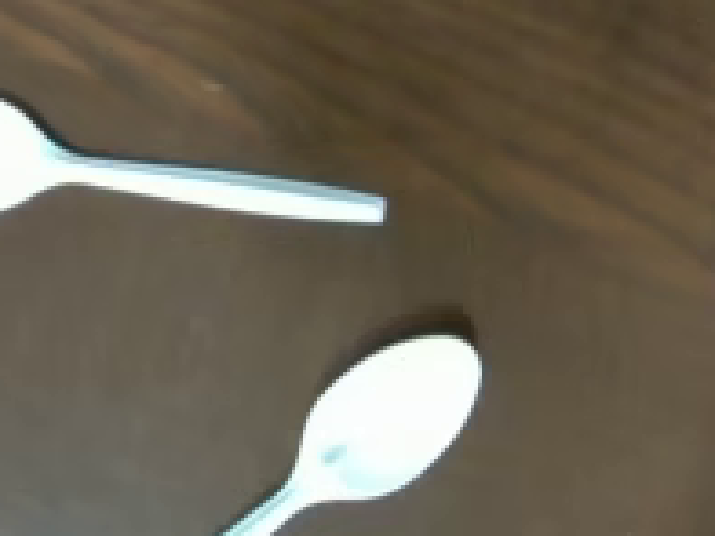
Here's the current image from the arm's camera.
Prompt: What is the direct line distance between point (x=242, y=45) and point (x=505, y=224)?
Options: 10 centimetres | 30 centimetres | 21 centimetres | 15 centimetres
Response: 10 centimetres

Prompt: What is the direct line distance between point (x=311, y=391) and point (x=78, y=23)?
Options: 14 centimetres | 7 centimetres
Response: 14 centimetres

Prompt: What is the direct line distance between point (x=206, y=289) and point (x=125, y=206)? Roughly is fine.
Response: 4 centimetres

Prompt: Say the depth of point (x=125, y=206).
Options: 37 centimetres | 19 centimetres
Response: 37 centimetres

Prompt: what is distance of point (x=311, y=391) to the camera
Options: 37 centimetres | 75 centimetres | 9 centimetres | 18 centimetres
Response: 37 centimetres

